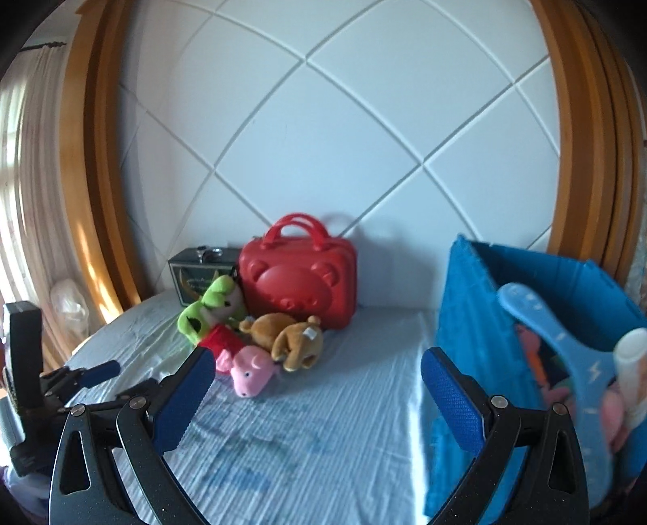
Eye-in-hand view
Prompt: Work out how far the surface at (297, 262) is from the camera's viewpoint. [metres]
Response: 0.587 metres

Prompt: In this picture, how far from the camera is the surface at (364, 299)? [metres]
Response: 0.747 metres

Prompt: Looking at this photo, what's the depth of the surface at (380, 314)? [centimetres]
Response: 75.6 centimetres

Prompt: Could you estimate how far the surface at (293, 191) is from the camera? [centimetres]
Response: 65.5 centimetres

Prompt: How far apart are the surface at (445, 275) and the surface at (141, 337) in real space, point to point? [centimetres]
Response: 96.2 centimetres

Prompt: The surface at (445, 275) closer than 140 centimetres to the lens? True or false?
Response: true

